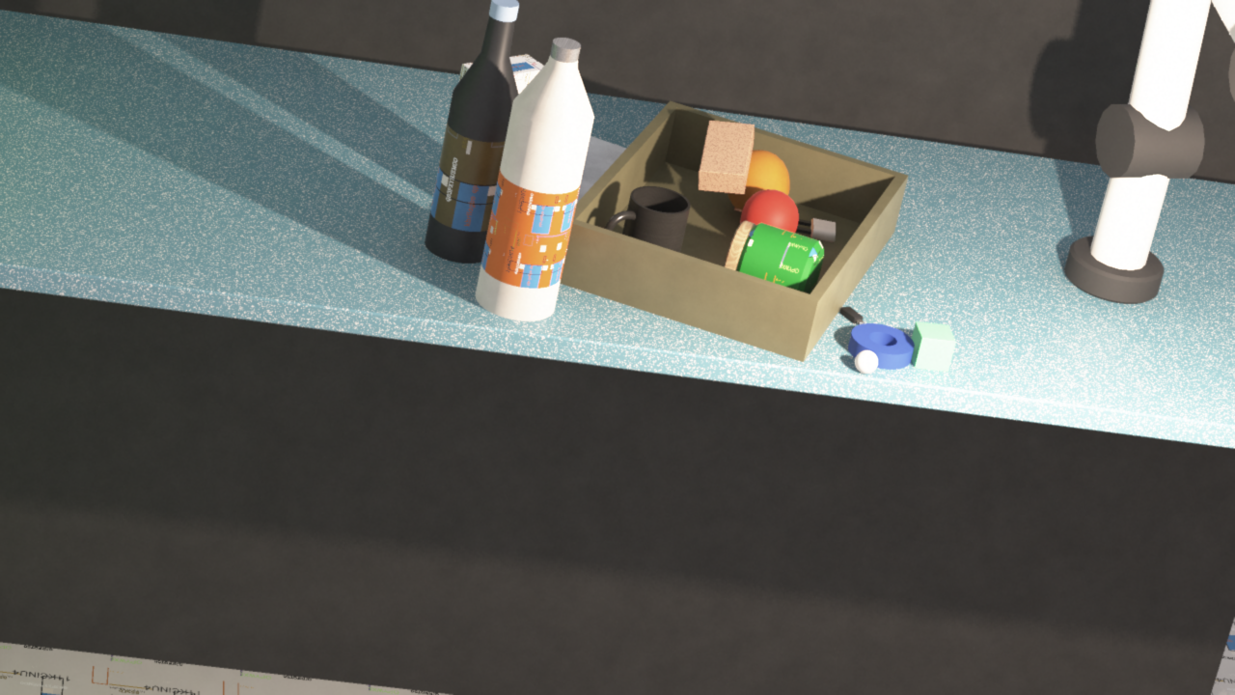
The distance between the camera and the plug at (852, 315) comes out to 4.4 meters.
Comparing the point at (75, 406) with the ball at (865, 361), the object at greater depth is the point at (75, 406).
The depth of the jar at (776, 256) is 4.3 meters.
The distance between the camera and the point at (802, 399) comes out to 5.1 meters.
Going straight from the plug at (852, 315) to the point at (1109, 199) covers 0.4 meters.
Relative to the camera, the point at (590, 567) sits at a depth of 5.2 meters.
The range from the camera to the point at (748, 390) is 5.1 meters.
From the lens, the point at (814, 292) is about 4.3 meters away.
